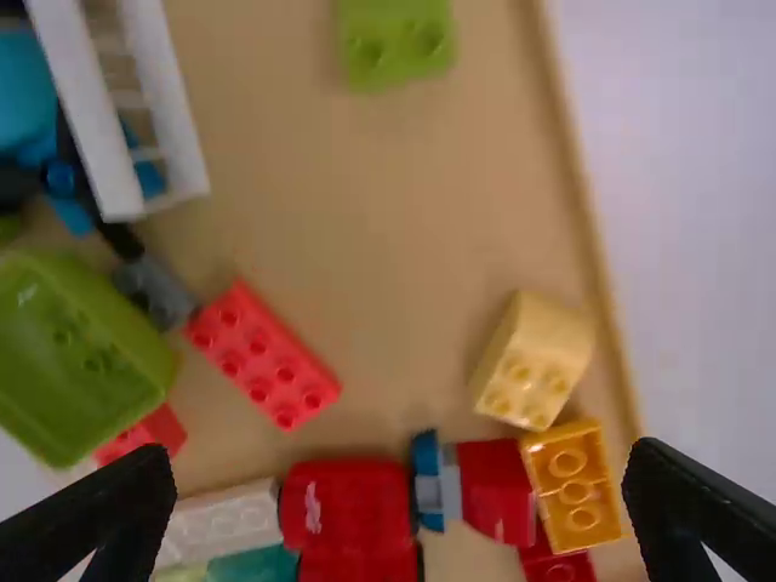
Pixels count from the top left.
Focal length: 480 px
Width-wise, the orange block located at (571,484) comes in at 3.1 cm.
Physically, the red block located at (263,354) is about 6.3 cm in length.
The span of the light yellow block located at (532,361) from edge to edge is 3.7 cm.
The estimated width of the red block located at (263,354) is 3.3 cm.
Going straight from the light yellow block located at (532,361) to the red block located at (263,354) covers 10.6 cm.
